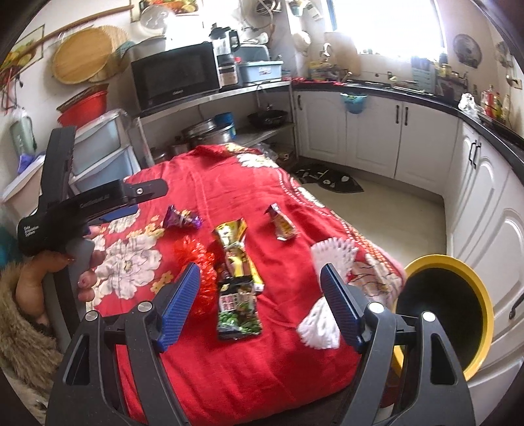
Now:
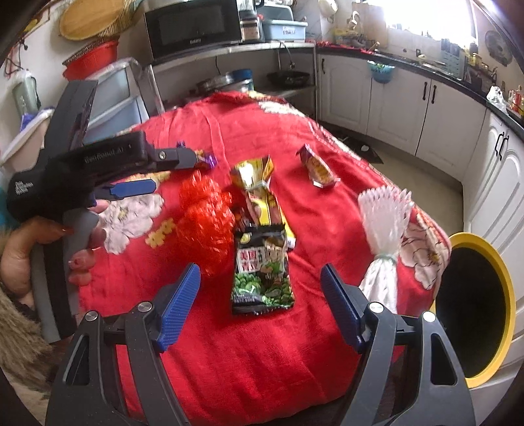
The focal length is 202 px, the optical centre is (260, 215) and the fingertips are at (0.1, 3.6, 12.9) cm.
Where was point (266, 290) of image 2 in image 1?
[241, 322]
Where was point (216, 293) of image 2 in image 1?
[206, 327]
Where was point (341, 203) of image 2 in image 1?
[301, 252]
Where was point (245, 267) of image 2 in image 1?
[226, 307]
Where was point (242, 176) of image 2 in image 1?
[221, 237]
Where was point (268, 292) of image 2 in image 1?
[243, 324]
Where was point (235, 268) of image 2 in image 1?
[218, 309]
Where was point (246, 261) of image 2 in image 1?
[226, 303]
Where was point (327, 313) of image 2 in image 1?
[287, 336]
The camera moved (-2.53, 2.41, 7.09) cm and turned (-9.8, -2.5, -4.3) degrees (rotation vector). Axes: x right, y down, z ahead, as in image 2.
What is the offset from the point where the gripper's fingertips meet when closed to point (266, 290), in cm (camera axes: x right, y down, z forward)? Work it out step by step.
In image 1: (241, 322)
Lens distortion: too large to triangulate
Estimated depth ≈ 16.0 cm
Right of the camera ≈ 0.5 cm
Down from the camera ≈ 6.2 cm
From the fingertips = (right, down, depth) - fingertips = (0.5, 6.2, 16.0) - (0.1, 3.6, 12.9) = (0.4, 2.6, 3.1) cm
If I closed now, would that point be between the fingertips? no
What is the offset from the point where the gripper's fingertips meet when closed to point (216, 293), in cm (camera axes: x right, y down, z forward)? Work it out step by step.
In image 1: (206, 327)
Lens distortion: too large to triangulate
Estimated depth ≈ 16.9 cm
Right of the camera ≈ -3.9 cm
Down from the camera ≈ 7.0 cm
From the fingertips = (right, down, depth) - fingertips = (-3.9, 7.0, 16.9) - (0.1, 3.6, 12.9) = (-4.0, 3.4, 4.0) cm
If I closed now, would that point be between the fingertips? no
